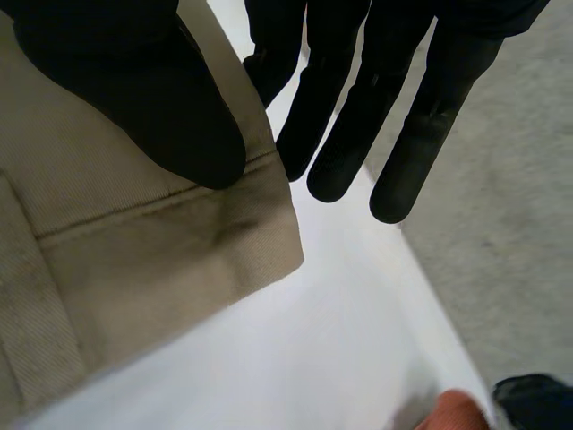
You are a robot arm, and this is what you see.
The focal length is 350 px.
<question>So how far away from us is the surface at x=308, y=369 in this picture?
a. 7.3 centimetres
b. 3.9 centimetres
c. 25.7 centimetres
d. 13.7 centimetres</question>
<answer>c. 25.7 centimetres</answer>
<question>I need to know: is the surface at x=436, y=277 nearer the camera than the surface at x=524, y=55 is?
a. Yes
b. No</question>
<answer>b. No</answer>
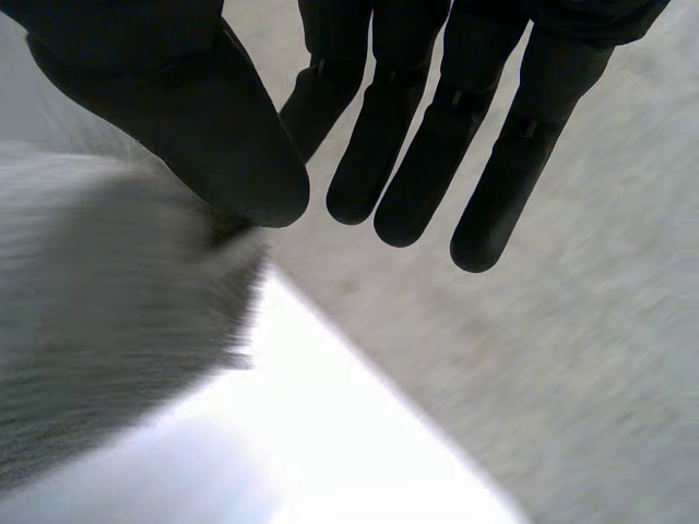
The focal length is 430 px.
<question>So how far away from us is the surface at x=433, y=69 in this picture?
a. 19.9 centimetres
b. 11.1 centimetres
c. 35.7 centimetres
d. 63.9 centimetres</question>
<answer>d. 63.9 centimetres</answer>
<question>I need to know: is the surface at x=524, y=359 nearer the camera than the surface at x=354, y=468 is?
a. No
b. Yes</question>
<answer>a. No</answer>
